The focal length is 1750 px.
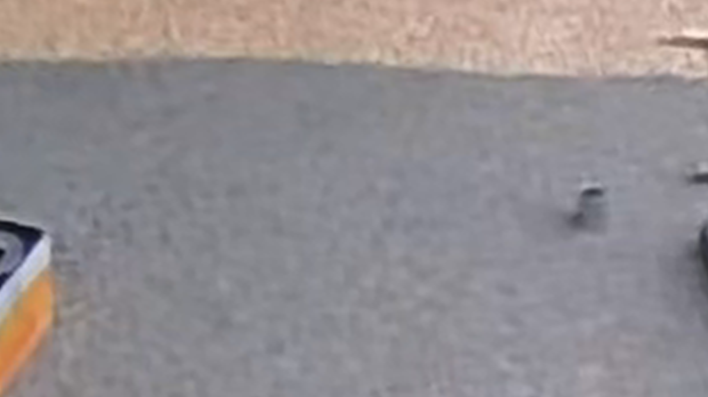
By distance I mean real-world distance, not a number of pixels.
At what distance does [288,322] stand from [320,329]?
0.052 ft

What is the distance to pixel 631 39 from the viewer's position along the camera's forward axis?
1098mm

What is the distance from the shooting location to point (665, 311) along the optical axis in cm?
87.5

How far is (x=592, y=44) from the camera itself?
109.6 cm

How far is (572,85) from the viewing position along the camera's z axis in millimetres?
1049

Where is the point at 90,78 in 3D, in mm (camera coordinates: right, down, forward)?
(-153, -70, 1021)

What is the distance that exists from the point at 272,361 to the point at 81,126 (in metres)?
0.224

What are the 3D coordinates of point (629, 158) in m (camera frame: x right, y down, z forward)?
(0.155, -0.023, 0.982)

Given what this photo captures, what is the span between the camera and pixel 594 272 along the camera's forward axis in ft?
2.933

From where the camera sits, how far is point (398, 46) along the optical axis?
3.529 ft

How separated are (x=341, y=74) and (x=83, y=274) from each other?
9.17 inches

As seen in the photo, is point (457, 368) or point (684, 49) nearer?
point (457, 368)

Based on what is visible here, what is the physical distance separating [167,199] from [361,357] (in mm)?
160

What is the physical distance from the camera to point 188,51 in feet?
3.470

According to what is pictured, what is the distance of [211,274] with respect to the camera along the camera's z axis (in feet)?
2.867

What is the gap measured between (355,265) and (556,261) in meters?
0.104

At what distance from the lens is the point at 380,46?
1.071m

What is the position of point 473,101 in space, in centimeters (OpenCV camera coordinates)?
(7.0, -5.7, 102.7)

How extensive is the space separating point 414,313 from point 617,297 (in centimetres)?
10.6
